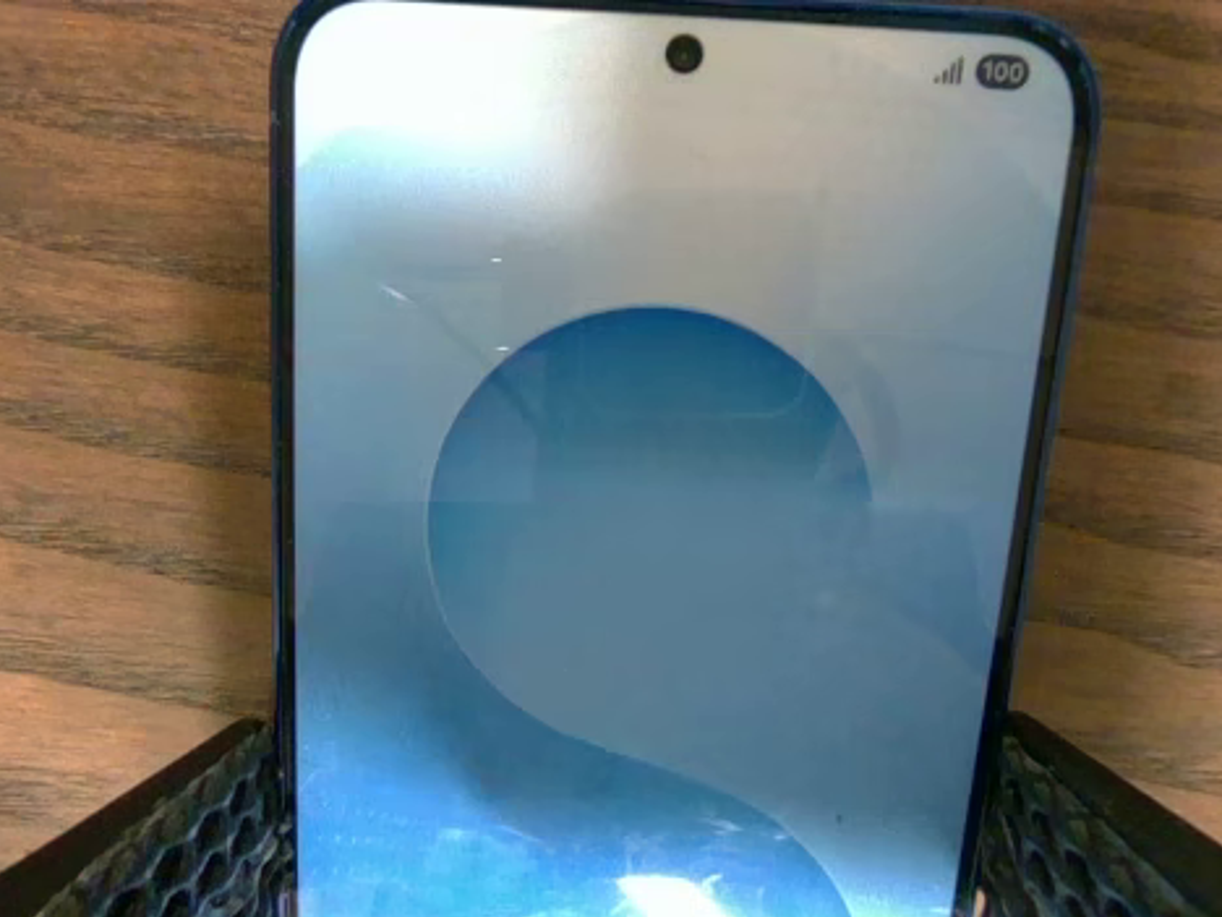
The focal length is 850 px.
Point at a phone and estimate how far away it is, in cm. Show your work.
Pixel: (677, 231)
Edges: (278, 470), (1043, 470)
Span in the image = 1043 - 278 = 765 px
True span ≈ 7.2 cm
Distance from the camera = focal length * true span / span in the image = 850 * 7.2 / 765 = 8.0 cm
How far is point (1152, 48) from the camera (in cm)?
8.2
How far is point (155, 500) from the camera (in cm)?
9.1
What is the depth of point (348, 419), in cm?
7.9
